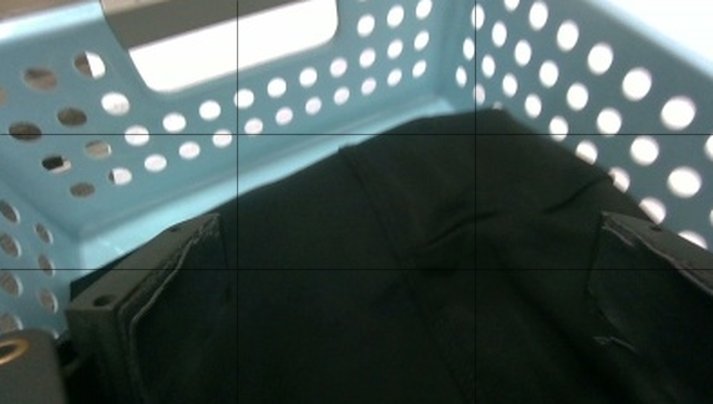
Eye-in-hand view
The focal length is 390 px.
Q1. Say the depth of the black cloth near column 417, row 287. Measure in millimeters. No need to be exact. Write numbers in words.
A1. One hundred fifty-seven millimetres.

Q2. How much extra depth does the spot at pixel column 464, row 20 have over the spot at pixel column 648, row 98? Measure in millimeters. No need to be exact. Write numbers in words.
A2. Sixty millimetres.

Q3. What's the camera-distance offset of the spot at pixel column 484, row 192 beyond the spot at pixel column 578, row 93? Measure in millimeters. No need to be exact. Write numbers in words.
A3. Thirty-one millimetres.

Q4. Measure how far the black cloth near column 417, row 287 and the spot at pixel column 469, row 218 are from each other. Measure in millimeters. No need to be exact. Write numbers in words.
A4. Thirty-eight millimetres.

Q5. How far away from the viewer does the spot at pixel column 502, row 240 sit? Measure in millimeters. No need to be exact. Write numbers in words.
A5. One hundred sixty-one millimetres.

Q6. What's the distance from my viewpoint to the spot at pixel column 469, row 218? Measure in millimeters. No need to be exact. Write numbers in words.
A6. One hundred sixty-seven millimetres.

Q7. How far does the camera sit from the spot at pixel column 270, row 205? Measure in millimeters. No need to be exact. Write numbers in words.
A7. One hundred eighty-two millimetres.

